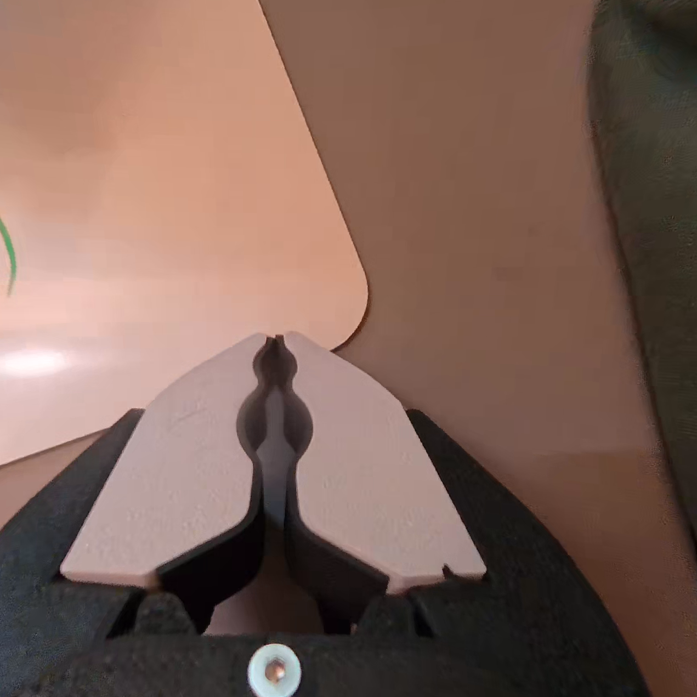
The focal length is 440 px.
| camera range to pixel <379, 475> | 8.1 centimeters |
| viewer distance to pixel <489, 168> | 17.1 centimeters |
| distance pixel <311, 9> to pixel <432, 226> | 9.5 centimeters |
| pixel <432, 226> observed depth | 16.4 centimeters |
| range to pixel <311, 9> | 17.2 centimeters |
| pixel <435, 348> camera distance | 15.7 centimeters |
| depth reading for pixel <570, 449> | 15.8 centimeters |
